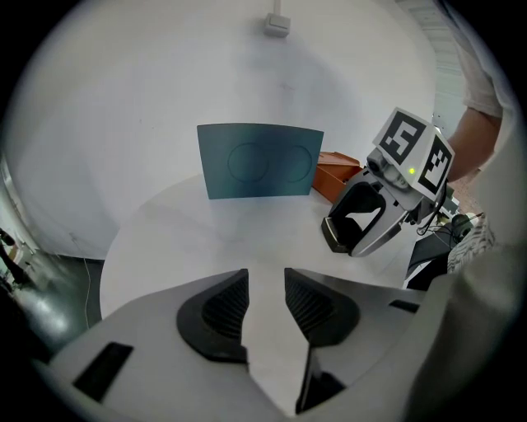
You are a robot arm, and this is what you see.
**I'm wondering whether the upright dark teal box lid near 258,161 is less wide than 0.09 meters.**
nope

